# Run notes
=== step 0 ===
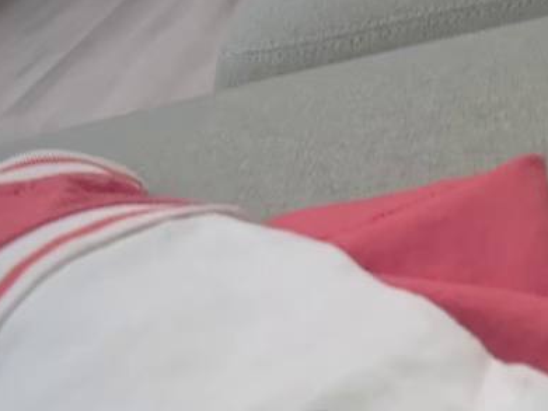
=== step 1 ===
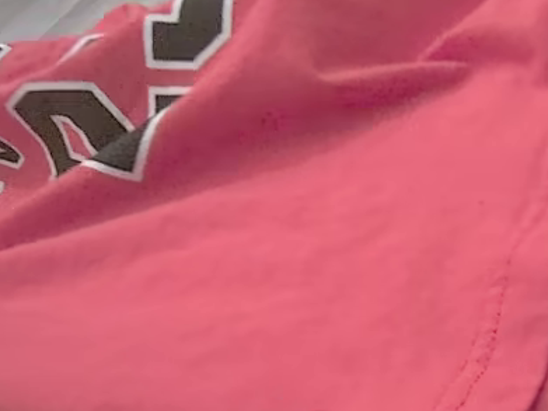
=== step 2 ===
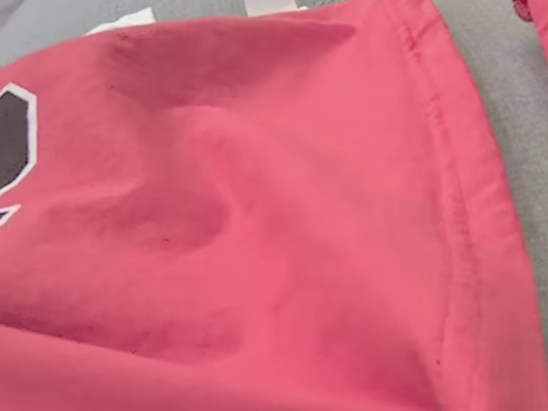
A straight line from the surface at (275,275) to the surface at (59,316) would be 0.050 meters long.
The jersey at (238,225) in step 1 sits 0.212 meters from the camera.
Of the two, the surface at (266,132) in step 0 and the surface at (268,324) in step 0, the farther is the surface at (266,132) in step 0.
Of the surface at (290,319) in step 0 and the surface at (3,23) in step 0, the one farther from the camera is the surface at (3,23) in step 0.
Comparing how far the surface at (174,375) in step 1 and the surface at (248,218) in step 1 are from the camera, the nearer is the surface at (174,375) in step 1.
